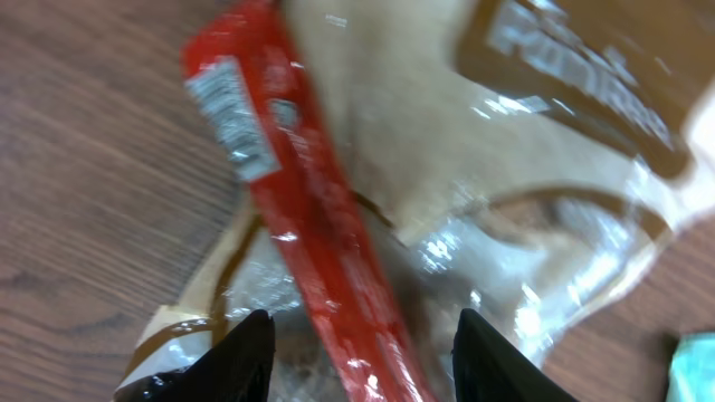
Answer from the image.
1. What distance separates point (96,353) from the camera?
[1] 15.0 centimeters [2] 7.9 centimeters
[1]
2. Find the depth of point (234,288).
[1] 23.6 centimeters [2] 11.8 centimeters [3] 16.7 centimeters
[2]
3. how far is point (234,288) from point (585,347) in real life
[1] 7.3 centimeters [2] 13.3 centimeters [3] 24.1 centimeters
[2]
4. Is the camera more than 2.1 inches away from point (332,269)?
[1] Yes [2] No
[1]
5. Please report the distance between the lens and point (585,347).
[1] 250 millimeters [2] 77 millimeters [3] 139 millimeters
[3]
